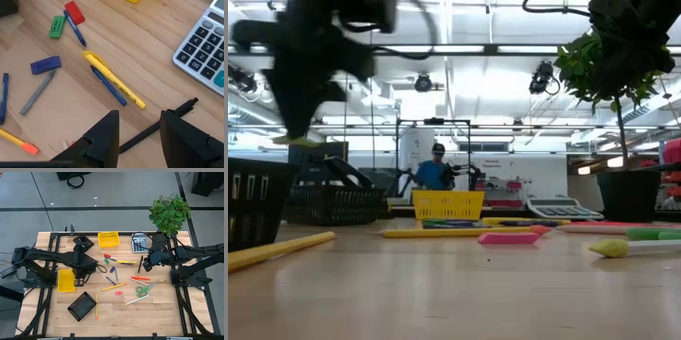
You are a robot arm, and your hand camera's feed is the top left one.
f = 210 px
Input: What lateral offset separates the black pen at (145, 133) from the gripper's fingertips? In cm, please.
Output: right: 2.2
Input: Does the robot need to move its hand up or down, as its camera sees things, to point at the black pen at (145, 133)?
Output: down
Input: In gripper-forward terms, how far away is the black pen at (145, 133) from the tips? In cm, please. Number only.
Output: 15.5
